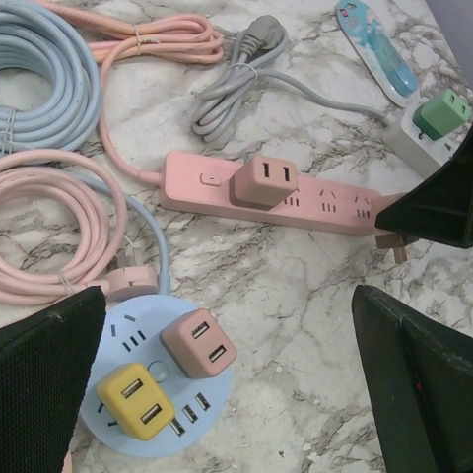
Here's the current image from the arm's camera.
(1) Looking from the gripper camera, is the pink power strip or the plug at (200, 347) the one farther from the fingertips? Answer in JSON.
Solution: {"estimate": "pink power strip"}
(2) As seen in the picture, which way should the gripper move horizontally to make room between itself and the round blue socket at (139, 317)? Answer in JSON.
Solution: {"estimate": "right"}
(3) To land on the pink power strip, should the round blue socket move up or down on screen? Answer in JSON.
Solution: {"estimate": "up"}
